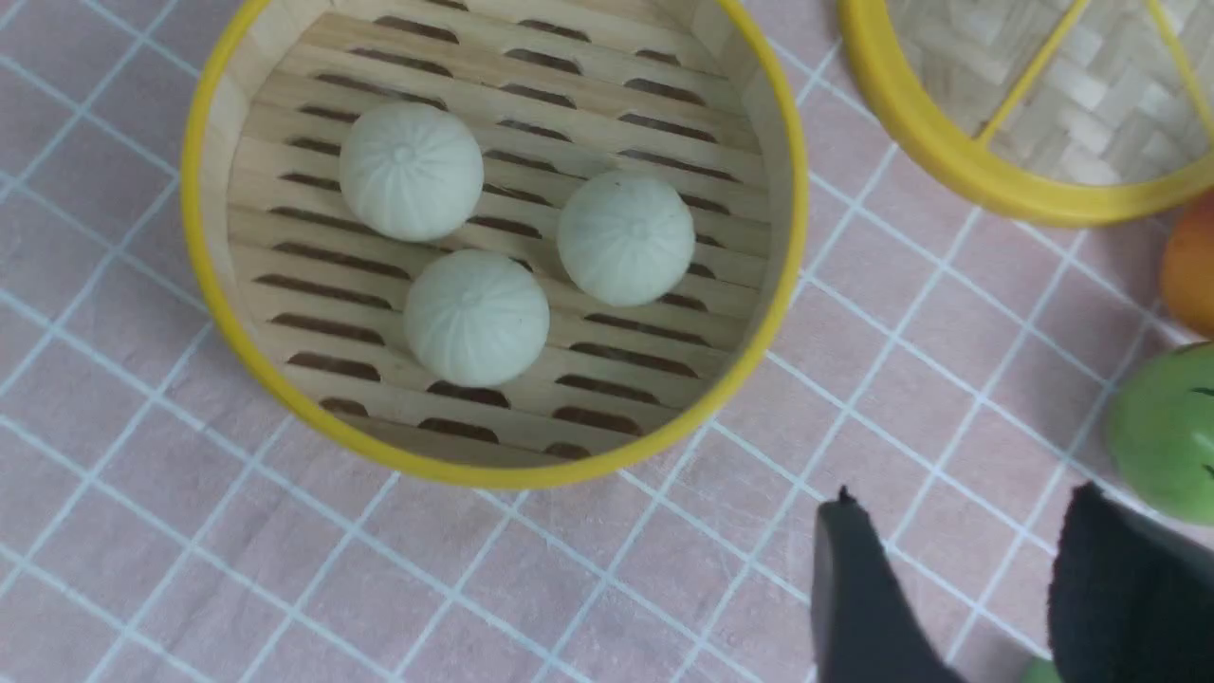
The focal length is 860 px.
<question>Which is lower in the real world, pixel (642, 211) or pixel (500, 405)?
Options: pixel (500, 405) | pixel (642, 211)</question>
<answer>pixel (500, 405)</answer>
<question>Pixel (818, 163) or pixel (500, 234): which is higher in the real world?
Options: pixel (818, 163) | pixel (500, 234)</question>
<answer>pixel (500, 234)</answer>
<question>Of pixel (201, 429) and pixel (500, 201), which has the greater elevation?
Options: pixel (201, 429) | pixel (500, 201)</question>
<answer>pixel (500, 201)</answer>
